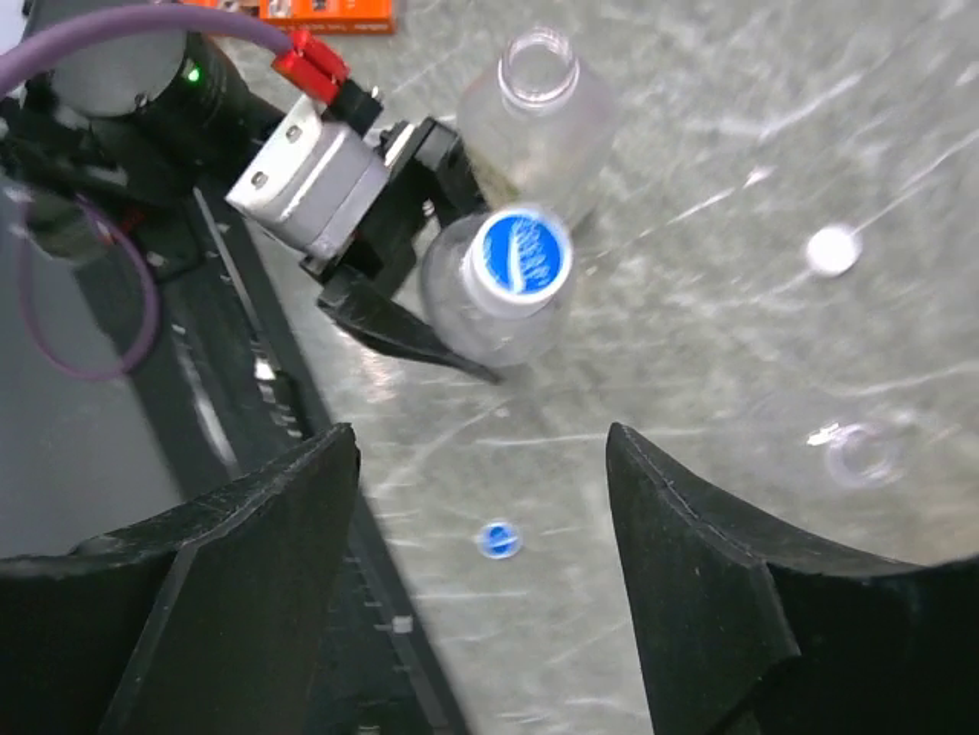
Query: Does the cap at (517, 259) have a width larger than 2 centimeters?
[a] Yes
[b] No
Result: [a] Yes
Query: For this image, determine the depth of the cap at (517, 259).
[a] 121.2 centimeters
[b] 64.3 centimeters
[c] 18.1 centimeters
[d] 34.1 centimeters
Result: [c] 18.1 centimeters
